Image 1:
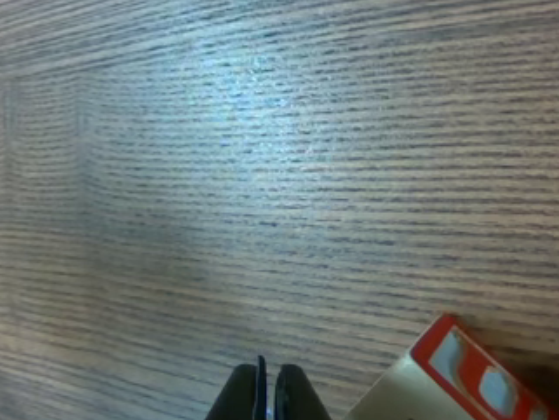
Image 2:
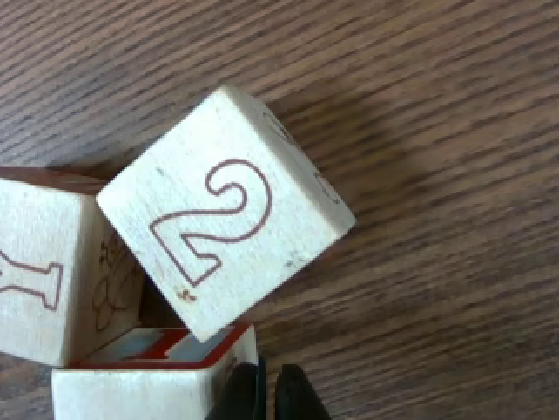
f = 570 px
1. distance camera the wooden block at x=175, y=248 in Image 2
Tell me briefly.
The camera is 9.0 centimeters from the wooden block at x=175, y=248 in Image 2.
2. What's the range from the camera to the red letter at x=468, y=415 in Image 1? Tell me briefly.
9.1 centimeters from the camera.
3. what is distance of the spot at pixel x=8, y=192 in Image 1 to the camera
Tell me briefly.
Somewhere near 19.1 centimeters.
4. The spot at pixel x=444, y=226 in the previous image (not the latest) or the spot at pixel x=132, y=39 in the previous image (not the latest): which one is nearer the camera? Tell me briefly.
Should be the spot at pixel x=444, y=226 in the previous image (not the latest).
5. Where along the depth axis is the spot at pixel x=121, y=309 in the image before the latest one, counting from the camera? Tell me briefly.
About 16.8 centimeters.
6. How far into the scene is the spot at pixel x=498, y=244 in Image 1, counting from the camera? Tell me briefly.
That's 11.5 centimeters.
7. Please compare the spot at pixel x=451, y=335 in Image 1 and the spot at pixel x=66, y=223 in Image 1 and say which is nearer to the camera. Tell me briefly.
Should be the spot at pixel x=451, y=335 in Image 1.
